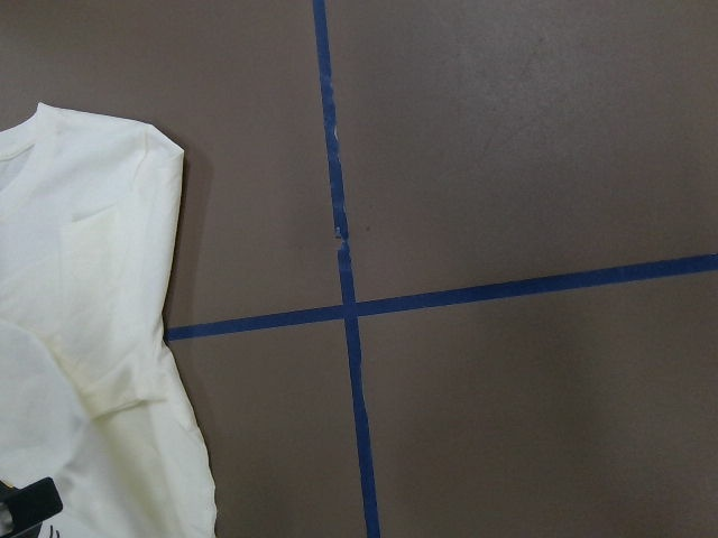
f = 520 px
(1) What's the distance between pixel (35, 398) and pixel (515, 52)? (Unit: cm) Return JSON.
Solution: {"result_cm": 47.5}
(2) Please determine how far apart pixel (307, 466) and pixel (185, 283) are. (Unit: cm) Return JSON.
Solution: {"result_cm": 17.3}
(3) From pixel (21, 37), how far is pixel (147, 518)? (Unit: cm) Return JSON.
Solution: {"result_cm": 46.2}
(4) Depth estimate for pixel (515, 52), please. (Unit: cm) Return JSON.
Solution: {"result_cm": 35.8}
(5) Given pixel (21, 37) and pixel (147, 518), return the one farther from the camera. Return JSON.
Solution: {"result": "pixel (21, 37)"}
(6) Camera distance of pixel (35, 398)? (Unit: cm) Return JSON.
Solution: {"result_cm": 44.6}
